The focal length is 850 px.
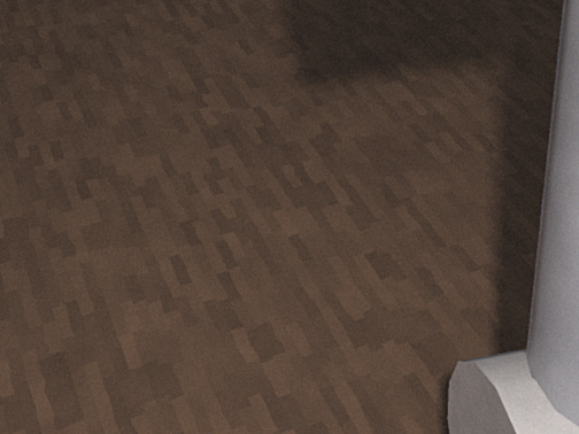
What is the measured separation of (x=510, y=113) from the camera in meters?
0.859

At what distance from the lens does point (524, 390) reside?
1.028 ft

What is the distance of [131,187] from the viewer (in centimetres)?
78.8

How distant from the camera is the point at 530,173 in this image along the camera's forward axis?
31.03 inches

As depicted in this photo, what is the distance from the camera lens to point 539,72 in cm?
91.2

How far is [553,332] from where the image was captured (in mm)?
296

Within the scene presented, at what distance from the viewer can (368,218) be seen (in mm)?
749

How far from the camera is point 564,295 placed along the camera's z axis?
284 millimetres
